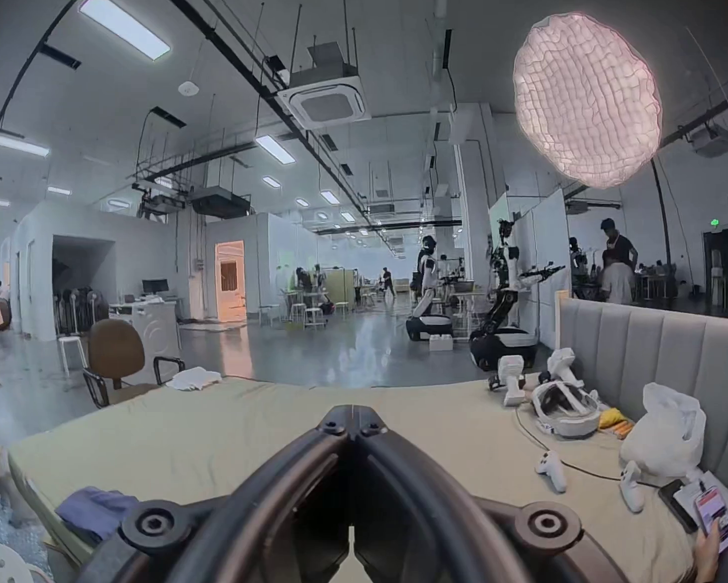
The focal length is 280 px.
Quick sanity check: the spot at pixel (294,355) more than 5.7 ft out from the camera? Yes
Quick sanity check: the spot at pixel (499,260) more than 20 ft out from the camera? No
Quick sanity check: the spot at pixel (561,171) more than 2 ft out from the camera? Yes
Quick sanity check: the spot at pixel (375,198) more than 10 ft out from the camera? Yes
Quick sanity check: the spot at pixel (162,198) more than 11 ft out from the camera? Yes
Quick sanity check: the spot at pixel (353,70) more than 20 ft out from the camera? No
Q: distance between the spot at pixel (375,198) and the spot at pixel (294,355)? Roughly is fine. About 20 ft
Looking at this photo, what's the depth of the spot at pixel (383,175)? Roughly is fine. About 27 ft
